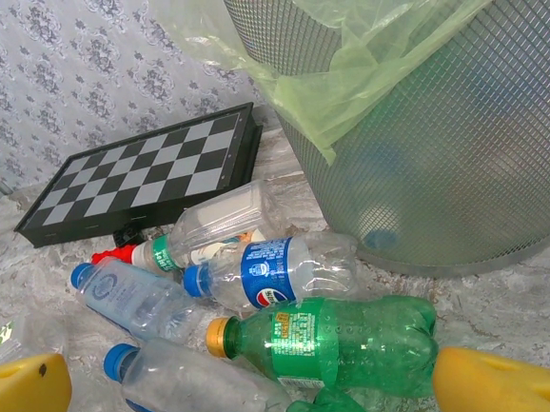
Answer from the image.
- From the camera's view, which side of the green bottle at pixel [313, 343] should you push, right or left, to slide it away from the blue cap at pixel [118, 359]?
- left
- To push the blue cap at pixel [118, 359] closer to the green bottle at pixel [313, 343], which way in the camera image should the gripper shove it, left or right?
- right
